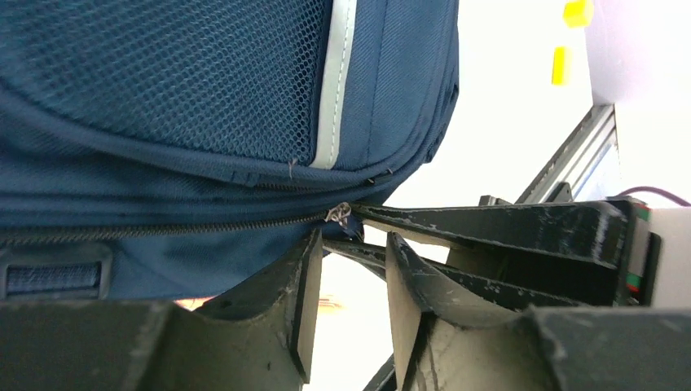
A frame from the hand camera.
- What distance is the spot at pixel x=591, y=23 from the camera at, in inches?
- The spot at pixel x=591, y=23 sits about 22.1 in away.
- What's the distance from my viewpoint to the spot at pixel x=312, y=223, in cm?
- Its depth is about 17.0 cm.
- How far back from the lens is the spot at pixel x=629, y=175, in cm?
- That's 67.1 cm.
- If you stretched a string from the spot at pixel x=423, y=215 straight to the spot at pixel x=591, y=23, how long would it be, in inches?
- About 23.9 in.
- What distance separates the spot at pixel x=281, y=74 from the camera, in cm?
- I'd estimate 12.5 cm.
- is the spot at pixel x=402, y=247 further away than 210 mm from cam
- No.
